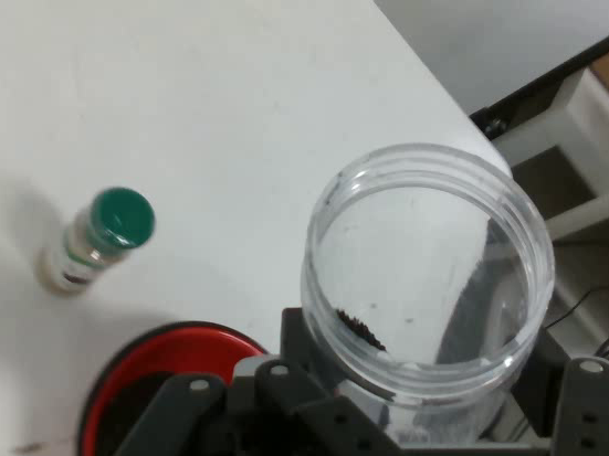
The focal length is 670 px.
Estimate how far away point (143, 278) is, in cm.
48.7
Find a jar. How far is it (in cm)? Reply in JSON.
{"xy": [402, 264], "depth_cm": 18.7}
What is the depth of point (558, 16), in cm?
109.3
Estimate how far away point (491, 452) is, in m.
0.118
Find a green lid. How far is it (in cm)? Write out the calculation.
Pixel: (123, 220)
Opposite edges: (91, 218), (154, 218)
Apparent span = 154 - 91 = 63 px
Real span: about 3.5 cm
Distance from the camera = focal length * real span / apparent span = 670 * 3.5 / 63 = 37.2 cm
